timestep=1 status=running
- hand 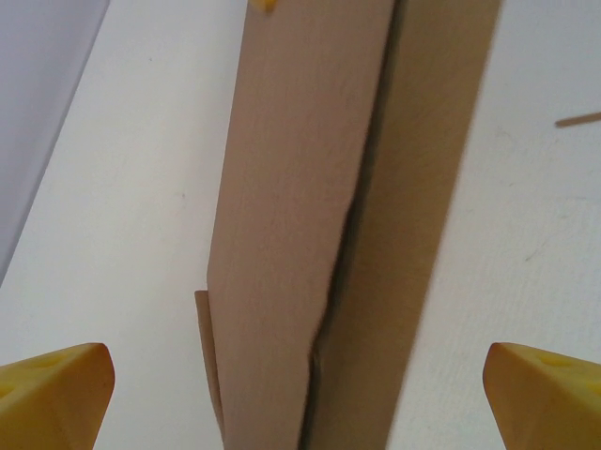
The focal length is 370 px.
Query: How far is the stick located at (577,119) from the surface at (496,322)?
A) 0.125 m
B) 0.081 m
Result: A
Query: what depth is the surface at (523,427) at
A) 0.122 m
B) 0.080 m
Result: B
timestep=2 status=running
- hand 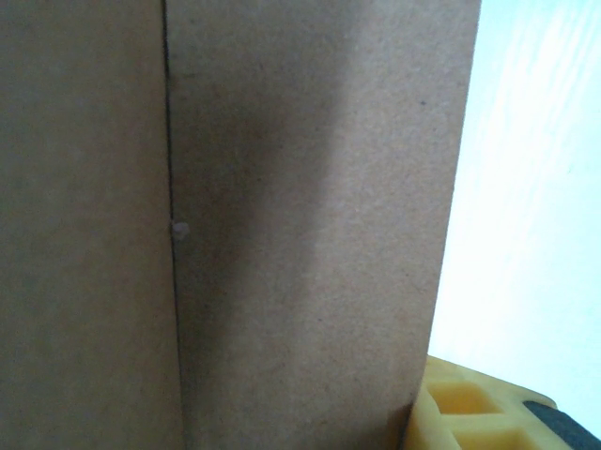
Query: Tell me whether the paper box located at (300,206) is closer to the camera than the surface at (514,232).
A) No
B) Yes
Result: B
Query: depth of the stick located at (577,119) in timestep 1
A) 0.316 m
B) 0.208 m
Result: B
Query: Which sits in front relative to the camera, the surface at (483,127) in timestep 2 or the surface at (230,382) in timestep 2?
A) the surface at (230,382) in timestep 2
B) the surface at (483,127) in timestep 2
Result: A
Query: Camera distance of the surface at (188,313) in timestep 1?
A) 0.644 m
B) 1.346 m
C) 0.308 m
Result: C
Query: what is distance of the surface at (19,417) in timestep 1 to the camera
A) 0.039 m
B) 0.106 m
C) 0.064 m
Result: C
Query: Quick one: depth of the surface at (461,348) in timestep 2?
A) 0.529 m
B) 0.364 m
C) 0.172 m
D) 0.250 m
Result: C
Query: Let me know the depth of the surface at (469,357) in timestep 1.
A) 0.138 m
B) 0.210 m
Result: B
